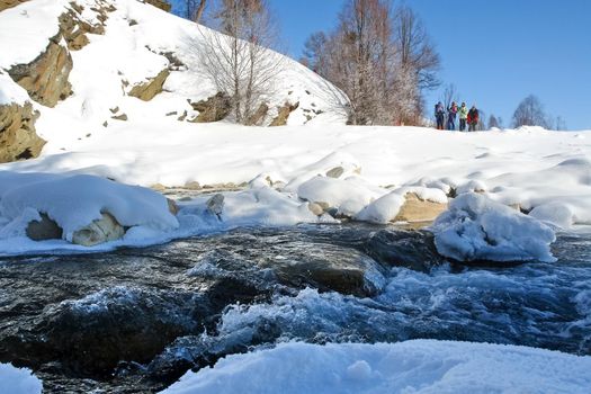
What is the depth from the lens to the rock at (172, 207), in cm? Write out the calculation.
Edge pixels: (169, 198), (174, 215)
True size across the line of sight ≈ 28.5 cm
Size in the image = √((174 − 169)² + (215 − 198)²) = 18 px
Focal length ≈ 460 px
Depth = focal length × true size ÷ size in the image = 460 × 28.5 ÷ 18 = 728.3 cm
